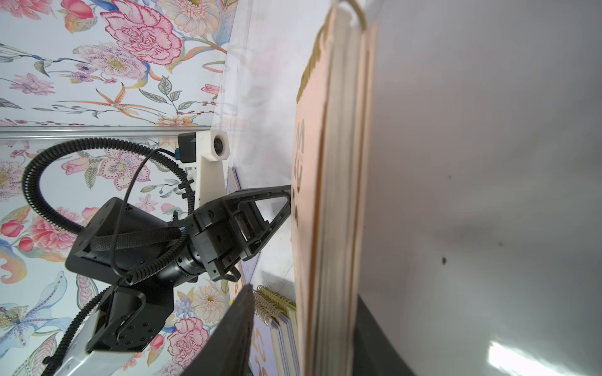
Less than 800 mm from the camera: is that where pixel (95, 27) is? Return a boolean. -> true
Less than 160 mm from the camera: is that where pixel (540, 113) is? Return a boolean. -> true
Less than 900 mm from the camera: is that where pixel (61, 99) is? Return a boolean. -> true
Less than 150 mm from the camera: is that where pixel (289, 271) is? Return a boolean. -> false
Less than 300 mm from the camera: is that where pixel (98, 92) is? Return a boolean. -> false
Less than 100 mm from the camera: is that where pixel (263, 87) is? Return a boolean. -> false
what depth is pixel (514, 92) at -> around 77 mm
